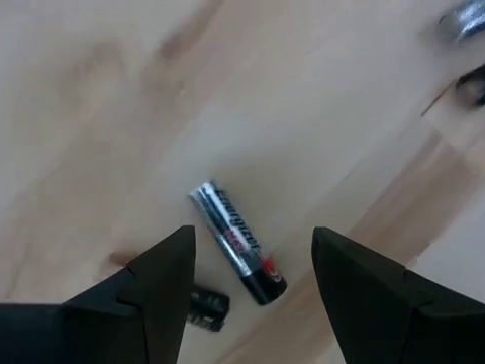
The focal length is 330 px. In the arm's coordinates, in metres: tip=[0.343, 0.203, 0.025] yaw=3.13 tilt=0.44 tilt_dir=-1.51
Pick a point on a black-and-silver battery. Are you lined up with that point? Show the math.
Black-and-silver battery: pixel (239, 257)
Where the gripper would land: (255, 239)
Error right in the image ~ -0.006 m
Error up in the image ~ -0.006 m
Image right, in the arm's axes = (cos(yaw), sin(yaw)) = (cos(3.13), sin(3.13)) = (-1.000, 0.012)
Image up, in the arm's axes = (-sin(yaw), cos(yaw)) = (-0.012, -1.000)
Move = error right * image right + error up * image up = -0.006 * (-1.000, 0.012) + (-0.006) * (-0.012, -1.000) = (0.006, 0.006) m
Goal = tip + move = (0.343, 0.203) + (0.006, 0.006) = (0.349, 0.209) m
Length of the move = sqrt(0.006**2 + 0.006**2) = 0.008 m
Lined up (within 0.02 m)? 0.008 < 0.02, so yes
